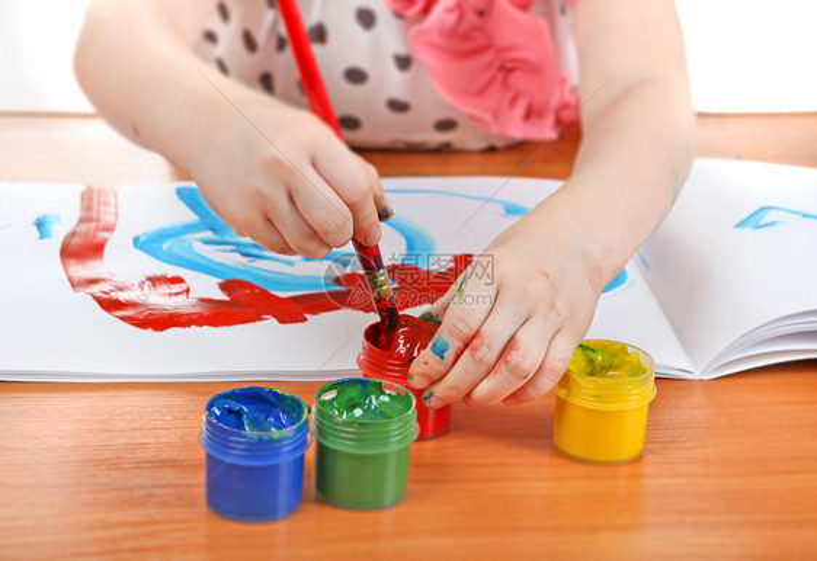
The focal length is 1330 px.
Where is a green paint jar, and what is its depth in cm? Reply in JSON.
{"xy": [364, 442], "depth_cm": 42.7}
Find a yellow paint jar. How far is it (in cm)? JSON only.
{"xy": [604, 403], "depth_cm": 46.1}
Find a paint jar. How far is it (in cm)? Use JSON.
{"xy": [255, 452], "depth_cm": 41.9}
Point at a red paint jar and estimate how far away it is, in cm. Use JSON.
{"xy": [400, 375], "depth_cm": 47.8}
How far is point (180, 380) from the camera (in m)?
0.50
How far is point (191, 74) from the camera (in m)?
0.58
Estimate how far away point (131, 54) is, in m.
0.60
